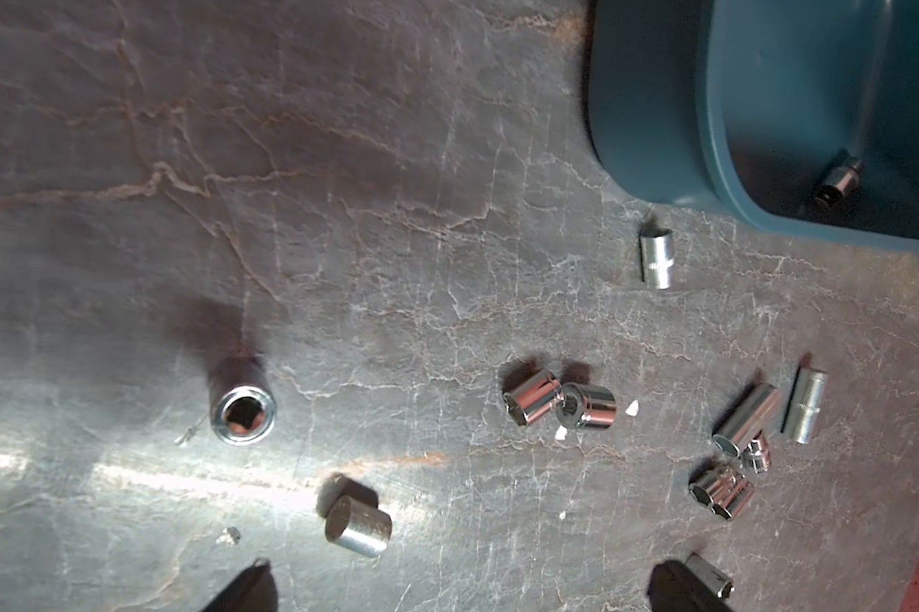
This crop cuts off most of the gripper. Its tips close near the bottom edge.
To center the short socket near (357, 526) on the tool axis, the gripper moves 0.037 metres to the left and 0.045 metres down.
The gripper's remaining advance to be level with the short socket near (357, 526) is 0.054 metres.
